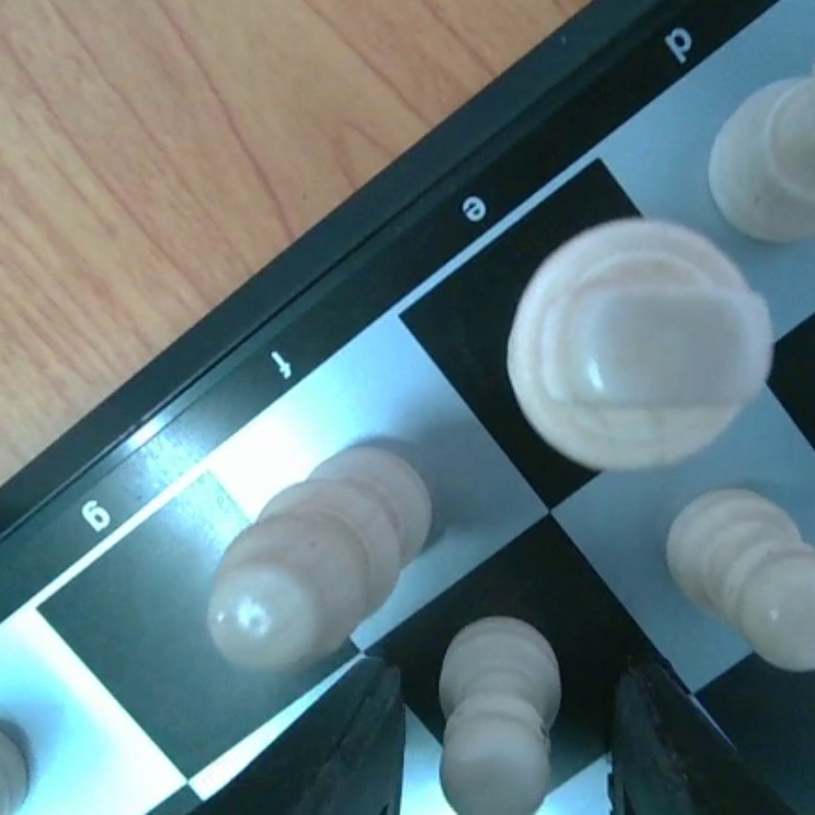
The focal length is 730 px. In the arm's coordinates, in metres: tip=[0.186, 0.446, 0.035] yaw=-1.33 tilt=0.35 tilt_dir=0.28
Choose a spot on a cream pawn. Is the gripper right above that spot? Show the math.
Cream pawn: at (499, 722)
Going straight down, the gripper lands at: (515, 703)
Error right in the picture ~ -0.001 m
Error up in the picture ~ 0.008 m, after correcting for the viewing angle (in raw pixels, the point is below the landing spot)
Picture right, in the arm's axes = (cos(yaw), sin(yaw)) = (cos(-1.33), sin(-1.33)) = (0.238, -0.971)
Picture up, in the arm's axes = (-sin(yaw), cos(yaw)) = (0.971, 0.238)
Move = error right * picture right + error up * picture up = -0.001 * (0.238, -0.971) + 0.008 * (0.971, 0.238) = (0.008, 0.003) m
New position = tip + move = (0.186, 0.446) + (0.008, 0.003) = (0.194, 0.449) m
Length of the move = sqrt(0.008**2 + 0.003**2) = 0.009 m
Lined up (within 0.02 m)? 0.009 < 0.02, so yes
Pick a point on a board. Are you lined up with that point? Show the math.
Board: at (114, 629)
Going straight down, the gripper lands at: (515, 703)
Error right in the picture ~ -0.054 m
Error up in the picture ~ 0.008 m
Picture right, in the arm's axes = (cos(yaw), sin(yaw)) = (cos(-1.33), sin(-1.33)) = (0.238, -0.971)
Picture up, in the arm's axes = (-sin(yaw), cos(yaw)) = (0.971, 0.238)
Move = error right * picture right + error up * picture up = -0.054 * (0.238, -0.971) + 0.008 * (0.971, 0.238) = (-0.005, 0.054) m
New position = tip + move = (0.186, 0.446) + (-0.005, 0.054) = (0.181, 0.500) m
Length of the move = sqrt((-0.005)**2 + 0.054**2) = 0.054 m
Lined up (within 0.02 m)? 0.054 >= 0.02, so no
